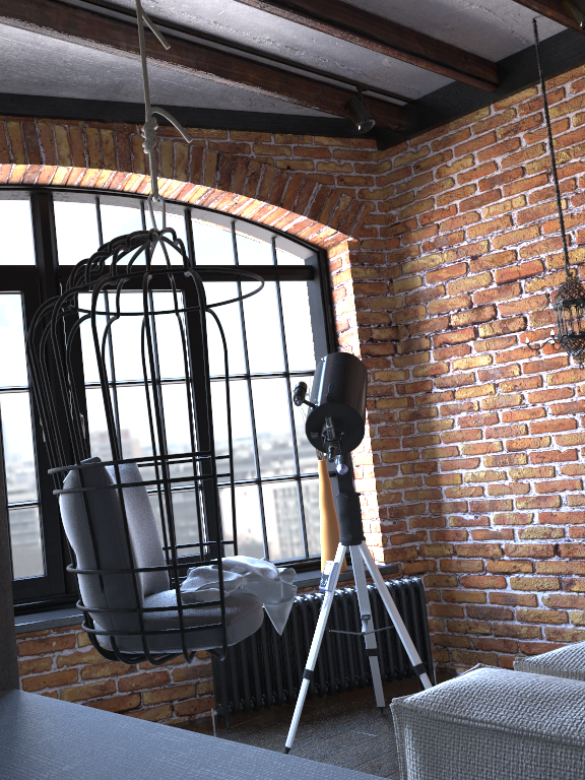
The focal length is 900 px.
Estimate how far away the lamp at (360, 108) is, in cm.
408.6
